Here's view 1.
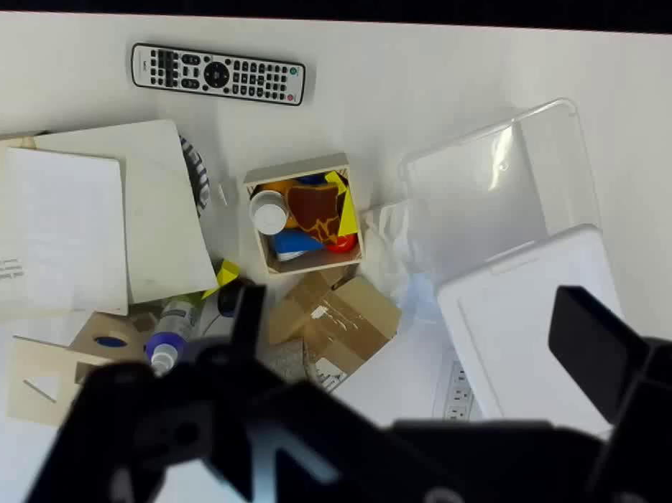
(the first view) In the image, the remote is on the left.
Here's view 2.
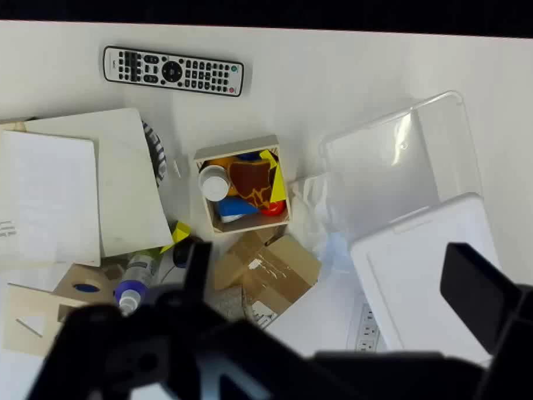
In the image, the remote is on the left.
